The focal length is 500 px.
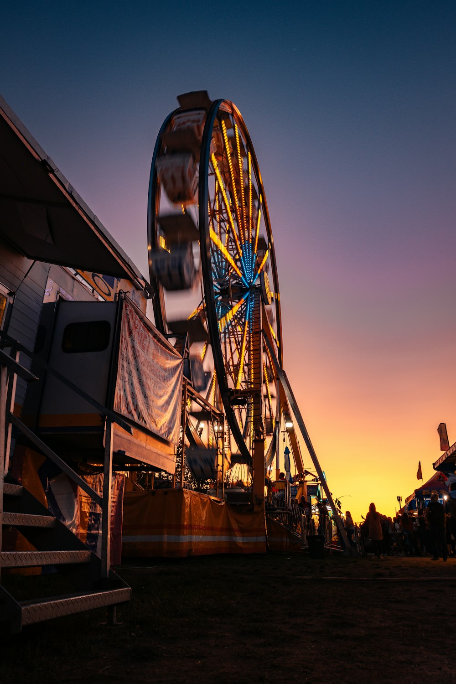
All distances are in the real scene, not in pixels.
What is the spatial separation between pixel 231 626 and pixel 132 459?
187 inches

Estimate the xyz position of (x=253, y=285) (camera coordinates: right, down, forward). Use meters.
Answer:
(0.98, -2.20, 19.34)

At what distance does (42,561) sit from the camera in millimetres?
2807

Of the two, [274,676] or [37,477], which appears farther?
[37,477]

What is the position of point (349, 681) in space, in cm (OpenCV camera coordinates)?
(55, 155, 228)

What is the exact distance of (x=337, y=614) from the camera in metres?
4.08

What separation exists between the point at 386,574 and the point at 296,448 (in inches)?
611

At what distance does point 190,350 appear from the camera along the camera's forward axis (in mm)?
15164

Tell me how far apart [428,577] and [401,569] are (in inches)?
80.6

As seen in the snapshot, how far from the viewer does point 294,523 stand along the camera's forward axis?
51.8ft

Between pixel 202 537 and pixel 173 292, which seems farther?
pixel 173 292

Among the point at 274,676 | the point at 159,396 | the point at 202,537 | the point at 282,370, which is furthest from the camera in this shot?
the point at 282,370

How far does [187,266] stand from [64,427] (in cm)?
768

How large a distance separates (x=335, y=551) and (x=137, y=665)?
541 inches

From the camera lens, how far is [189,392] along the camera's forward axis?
12.7 metres

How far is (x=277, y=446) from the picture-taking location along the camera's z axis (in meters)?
20.9

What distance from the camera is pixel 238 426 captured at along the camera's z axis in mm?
16656

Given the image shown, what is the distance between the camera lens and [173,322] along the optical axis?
584 inches

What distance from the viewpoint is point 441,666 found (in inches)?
100

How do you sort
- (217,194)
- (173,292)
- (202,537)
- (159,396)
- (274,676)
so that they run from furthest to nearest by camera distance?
(217,194) > (173,292) > (202,537) > (159,396) > (274,676)

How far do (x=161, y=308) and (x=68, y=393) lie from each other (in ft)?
24.3

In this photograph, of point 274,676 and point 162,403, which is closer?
point 274,676

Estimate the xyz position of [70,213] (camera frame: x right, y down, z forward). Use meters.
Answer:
(-1.95, -1.59, 6.17)
